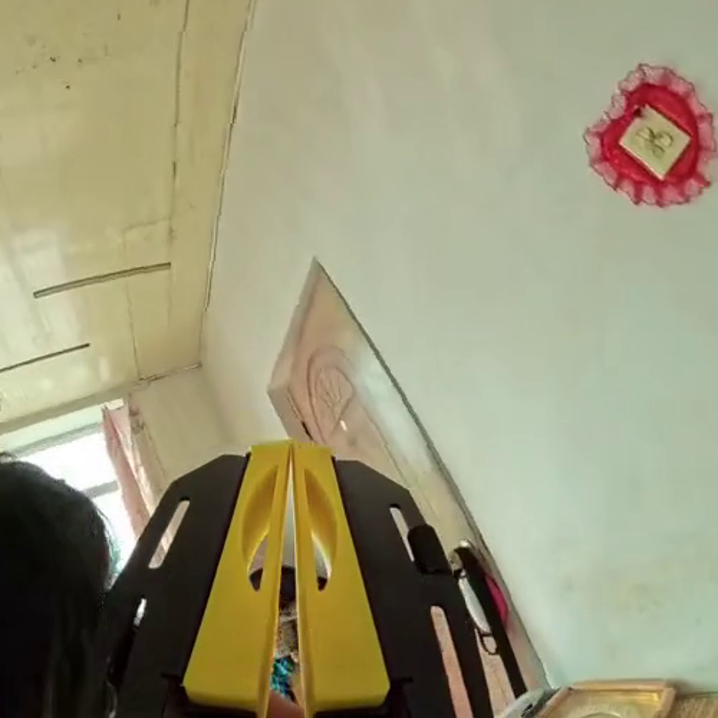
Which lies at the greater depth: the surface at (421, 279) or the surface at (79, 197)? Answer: Probably the surface at (79, 197).
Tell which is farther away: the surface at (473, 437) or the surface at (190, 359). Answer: Farther: the surface at (190, 359)
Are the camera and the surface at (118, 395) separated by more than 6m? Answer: No
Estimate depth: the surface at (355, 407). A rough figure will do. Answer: I'd estimate 1.9m.
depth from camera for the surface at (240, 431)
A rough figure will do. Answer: 3.2m or so.
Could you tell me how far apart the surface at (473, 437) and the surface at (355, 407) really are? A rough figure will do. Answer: Just about 0.7m.
